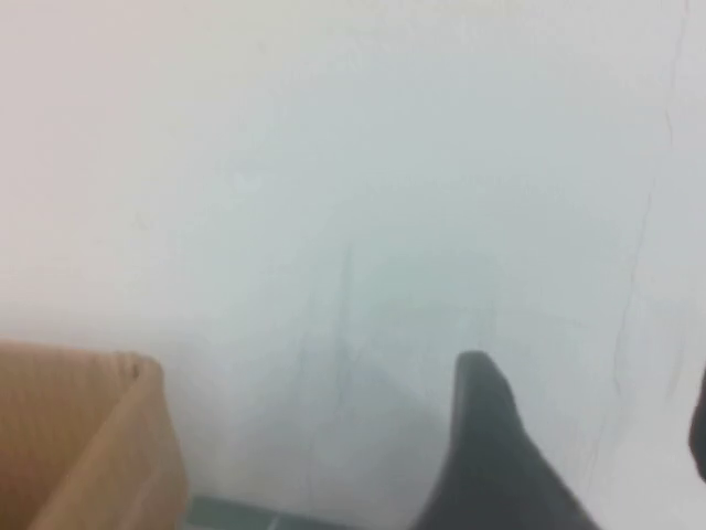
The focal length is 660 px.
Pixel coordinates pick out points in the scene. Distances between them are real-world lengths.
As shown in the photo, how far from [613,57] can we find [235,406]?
232mm

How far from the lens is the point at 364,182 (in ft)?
0.96

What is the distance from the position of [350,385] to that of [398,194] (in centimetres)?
9.4

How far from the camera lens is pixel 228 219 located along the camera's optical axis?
12.19 inches

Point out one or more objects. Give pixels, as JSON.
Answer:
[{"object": "cardboard box", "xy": [76, 442]}]

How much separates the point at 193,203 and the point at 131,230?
0.04m

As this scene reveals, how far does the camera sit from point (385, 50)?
28.6 cm

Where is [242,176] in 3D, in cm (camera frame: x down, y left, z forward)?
(-4.4, 4.6, 30.4)

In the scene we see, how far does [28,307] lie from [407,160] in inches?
8.81

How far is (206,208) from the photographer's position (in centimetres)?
31.2

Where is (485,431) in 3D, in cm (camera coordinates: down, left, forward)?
(2.1, -1.9, 8.7)

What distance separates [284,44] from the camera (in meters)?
0.29

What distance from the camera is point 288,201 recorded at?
0.30 metres

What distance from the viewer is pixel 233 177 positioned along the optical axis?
1.000 ft

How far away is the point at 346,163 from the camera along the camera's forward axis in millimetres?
297
